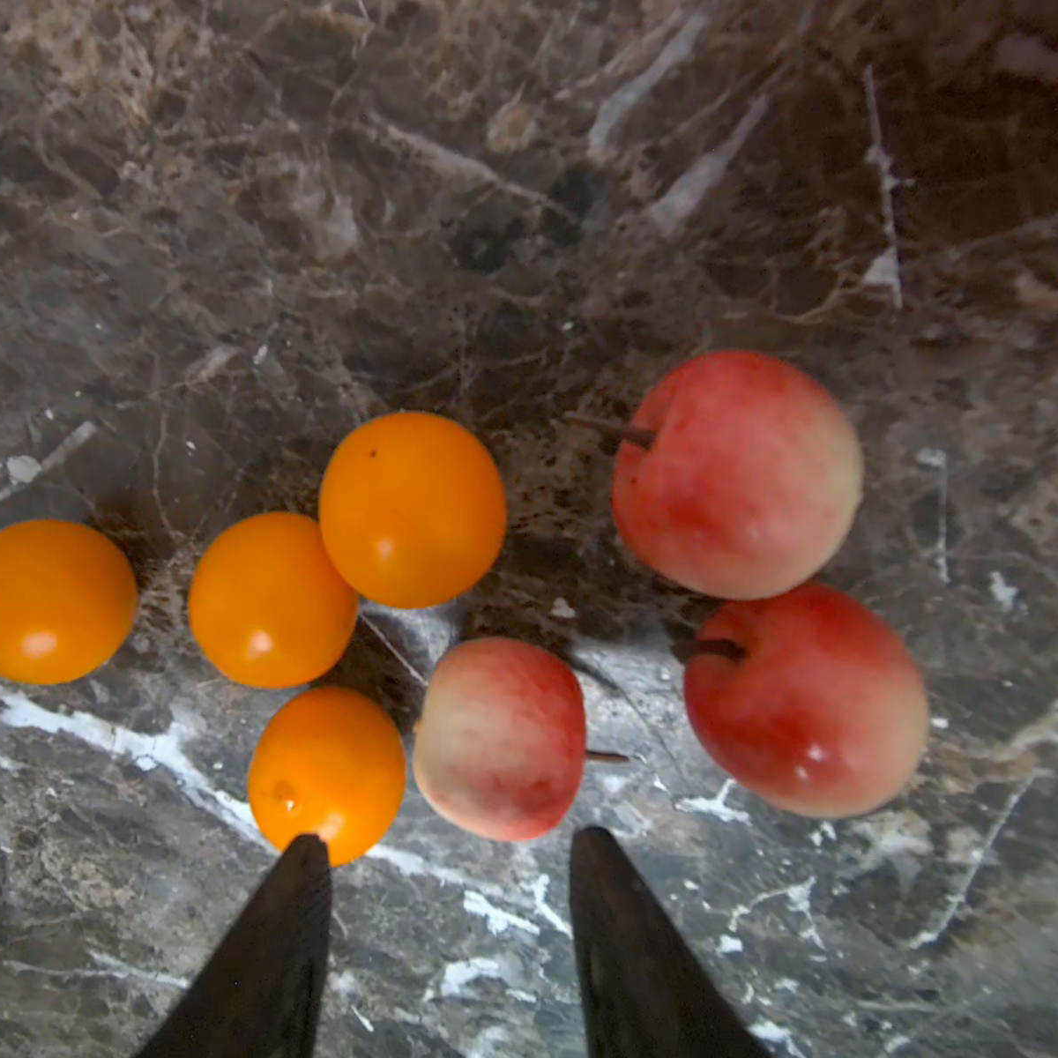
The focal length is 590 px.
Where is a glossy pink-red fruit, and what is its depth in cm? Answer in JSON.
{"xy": [808, 718], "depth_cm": 8.9}
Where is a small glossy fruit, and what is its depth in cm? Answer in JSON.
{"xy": [273, 607], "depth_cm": 10.9}
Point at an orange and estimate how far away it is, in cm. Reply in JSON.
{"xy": [326, 777], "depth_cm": 11.5}
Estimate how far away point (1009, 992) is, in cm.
13.0
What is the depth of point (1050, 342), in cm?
9.7
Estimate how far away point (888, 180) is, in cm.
9.5
